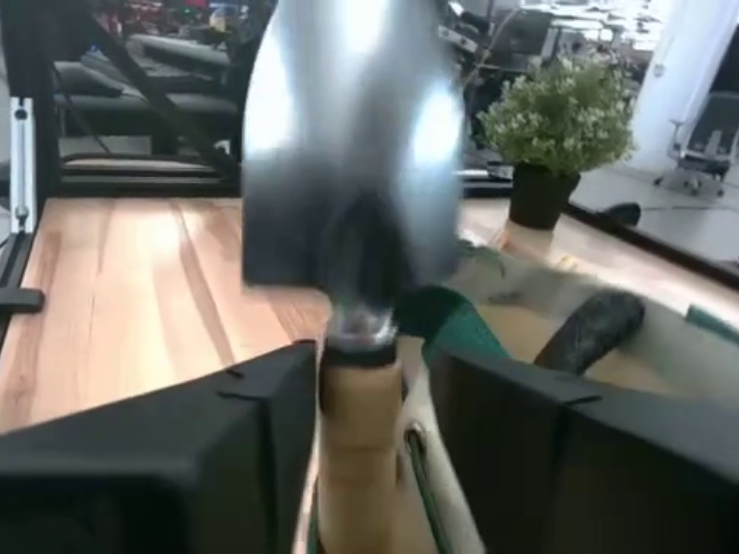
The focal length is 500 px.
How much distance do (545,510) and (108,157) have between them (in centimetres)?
74.9

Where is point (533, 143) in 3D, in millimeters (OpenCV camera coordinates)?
(196, -160, 619)

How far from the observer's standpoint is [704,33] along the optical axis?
187.35 inches

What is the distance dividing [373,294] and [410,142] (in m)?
0.030

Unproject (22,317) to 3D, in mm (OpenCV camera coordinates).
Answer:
(-243, 29, 329)

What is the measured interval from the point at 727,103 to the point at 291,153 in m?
6.059

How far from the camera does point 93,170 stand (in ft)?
1.948

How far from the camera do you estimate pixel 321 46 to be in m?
0.095

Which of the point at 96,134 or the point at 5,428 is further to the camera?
the point at 96,134

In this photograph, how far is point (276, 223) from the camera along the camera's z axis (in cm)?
10.2

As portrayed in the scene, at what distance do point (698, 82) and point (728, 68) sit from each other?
0.250m

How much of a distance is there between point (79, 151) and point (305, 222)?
28.24 inches

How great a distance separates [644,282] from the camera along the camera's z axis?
1.926 feet

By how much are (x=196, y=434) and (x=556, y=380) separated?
0.054 meters

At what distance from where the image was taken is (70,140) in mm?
711

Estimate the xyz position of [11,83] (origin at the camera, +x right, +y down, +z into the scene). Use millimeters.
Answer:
(-365, -197, 478)

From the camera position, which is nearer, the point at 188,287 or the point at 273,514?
the point at 273,514

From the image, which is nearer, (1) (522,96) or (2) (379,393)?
(2) (379,393)

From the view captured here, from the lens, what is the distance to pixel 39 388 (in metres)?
0.272

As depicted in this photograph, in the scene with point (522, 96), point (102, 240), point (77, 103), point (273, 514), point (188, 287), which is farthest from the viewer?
point (77, 103)

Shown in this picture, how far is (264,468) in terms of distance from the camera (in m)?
0.060

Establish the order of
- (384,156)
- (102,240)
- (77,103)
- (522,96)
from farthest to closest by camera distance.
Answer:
(77,103), (522,96), (102,240), (384,156)

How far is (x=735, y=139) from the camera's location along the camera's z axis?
496.6 cm
